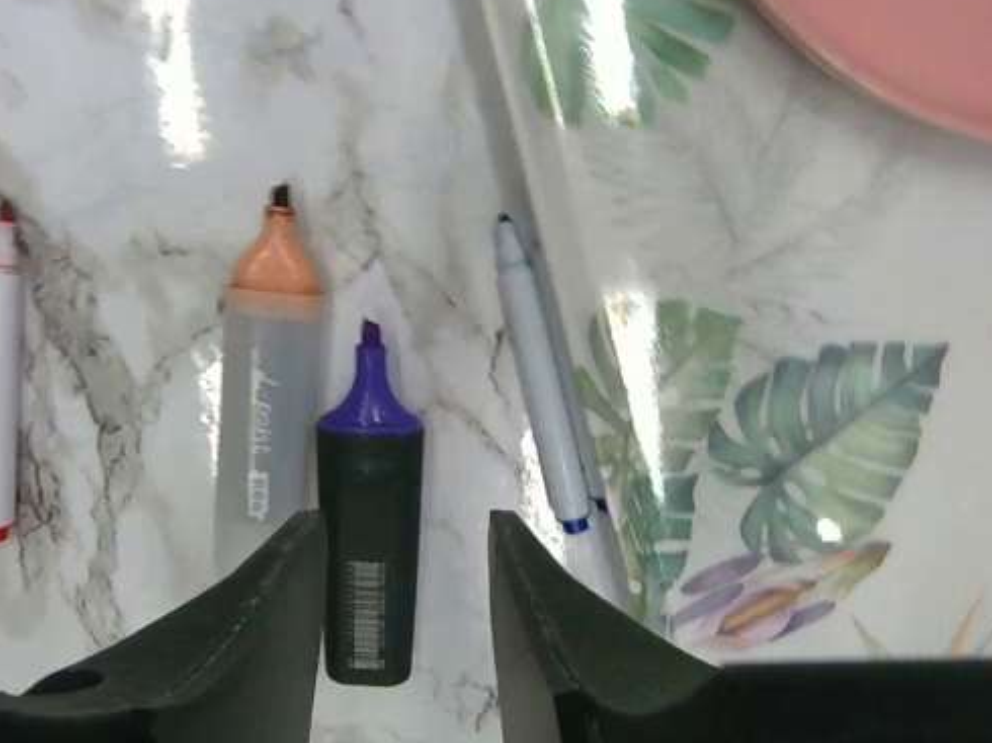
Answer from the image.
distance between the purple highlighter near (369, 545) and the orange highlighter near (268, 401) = 0.04 meters.
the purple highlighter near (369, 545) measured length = 0.10 meters.
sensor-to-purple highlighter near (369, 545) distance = 0.20 meters.
